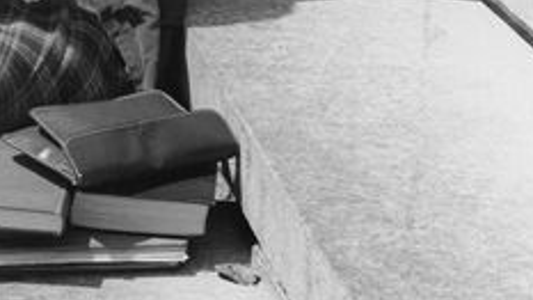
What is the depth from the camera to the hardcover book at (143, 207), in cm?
348.8
